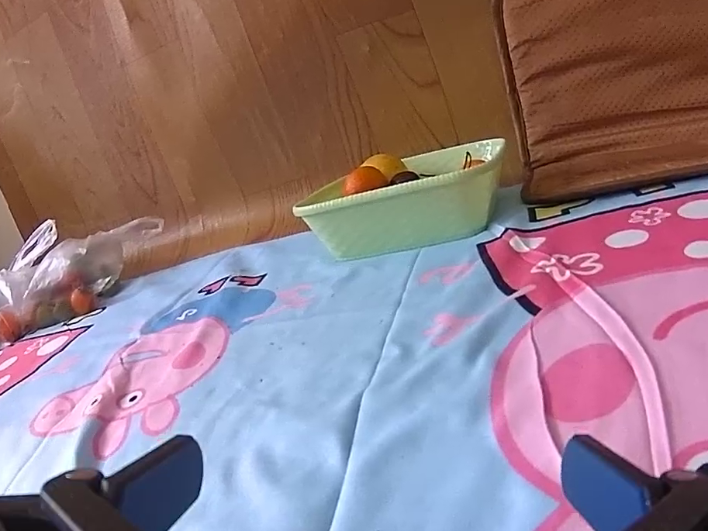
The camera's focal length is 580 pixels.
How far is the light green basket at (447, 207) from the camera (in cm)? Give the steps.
Physical size ≈ 15.4 cm
Edges: (310, 227), (497, 182)
Size in the image = √((497 − 310)² + (227 − 182)²) = 192 px
Depth = focal length × physical size / size in the image = 580 × 15.4 / 192 = 46.5 cm
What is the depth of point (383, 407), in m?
0.265
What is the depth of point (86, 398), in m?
0.385
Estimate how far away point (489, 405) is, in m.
0.241
